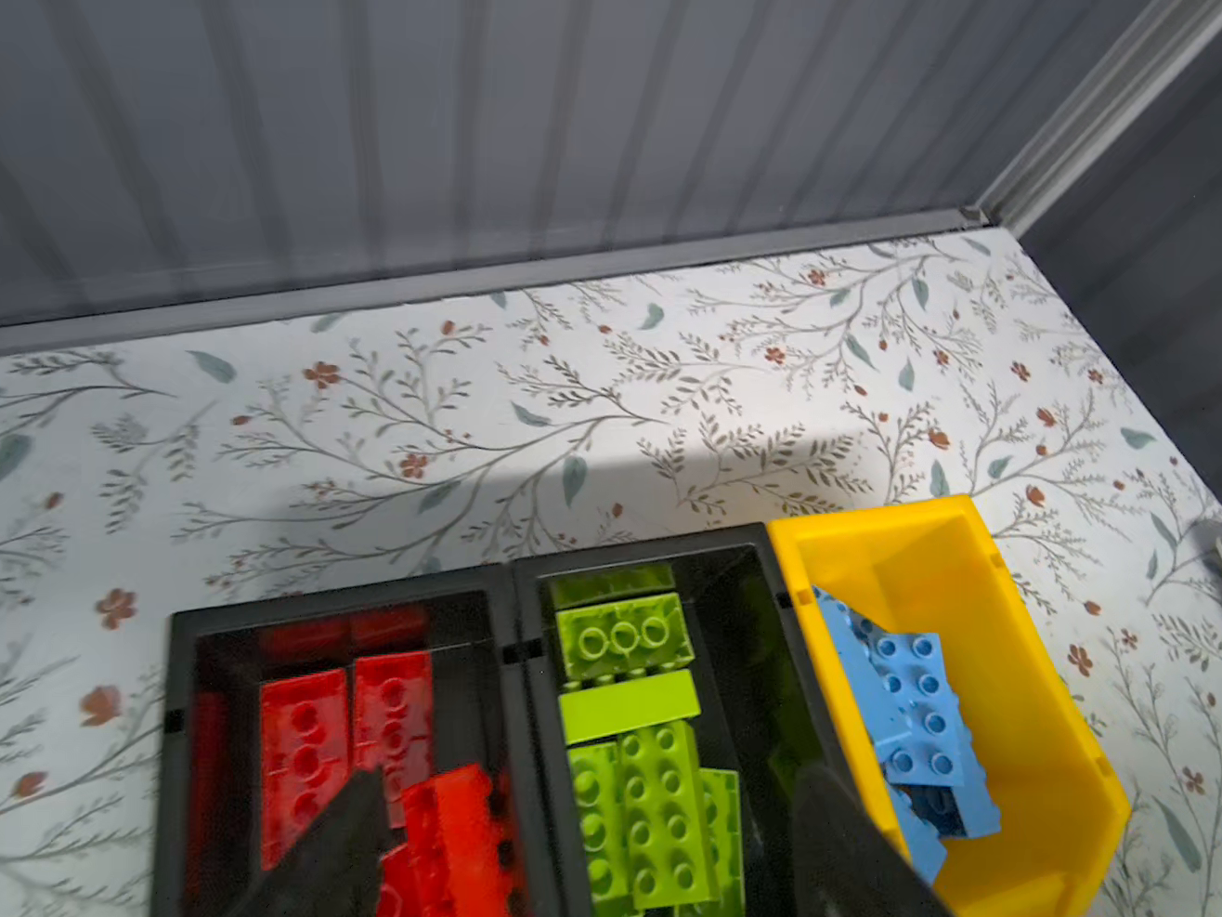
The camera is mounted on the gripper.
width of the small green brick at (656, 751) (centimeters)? about 3.3 cm
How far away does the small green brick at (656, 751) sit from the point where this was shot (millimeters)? about 276 mm
